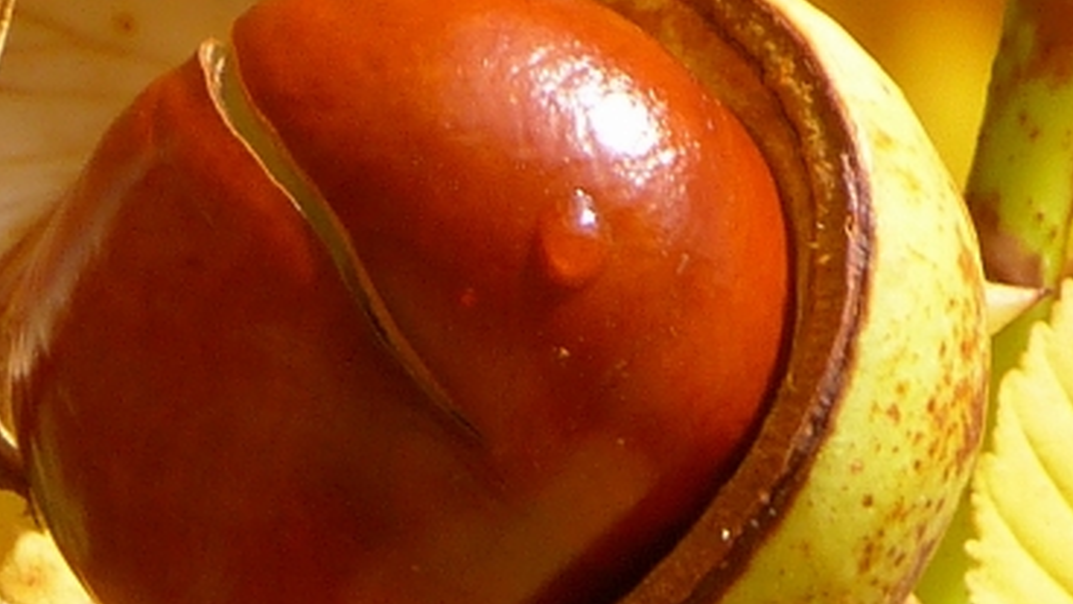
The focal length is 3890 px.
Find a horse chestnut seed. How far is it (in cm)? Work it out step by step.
Pixel: (400, 337)
Endpoints: (86, 582), (704, 91)
Apparent span = √((704 − 86)² + (582 − 91)²) = 789 px
Real span ≈ 3.1 cm
Depth = focal length × real span ÷ apparent span = 3890 × 3.1 ÷ 789 = 15.3 cm
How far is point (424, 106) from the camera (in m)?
0.154
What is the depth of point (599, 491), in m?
0.155
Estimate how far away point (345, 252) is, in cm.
15.4
